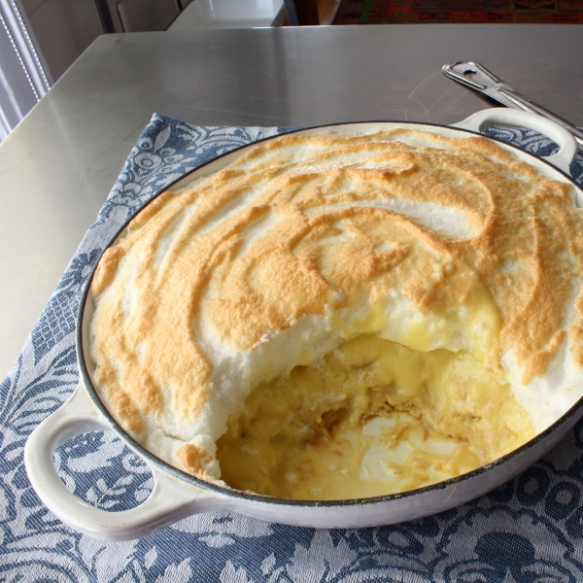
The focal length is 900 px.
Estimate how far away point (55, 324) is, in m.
0.667
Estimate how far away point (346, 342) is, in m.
0.559
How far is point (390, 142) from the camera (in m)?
0.630
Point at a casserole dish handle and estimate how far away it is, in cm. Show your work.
Position in the image: (88, 515)
Edges: (28, 439), (174, 521)
Size in the image = sqrt((174 - 28)**2 + (521 - 439)**2) = 167 px
Actual size ~ 8.5 cm
Depth = focal length * actual size / size in the image = 900 * 8.5 / 167 = 45.8 cm
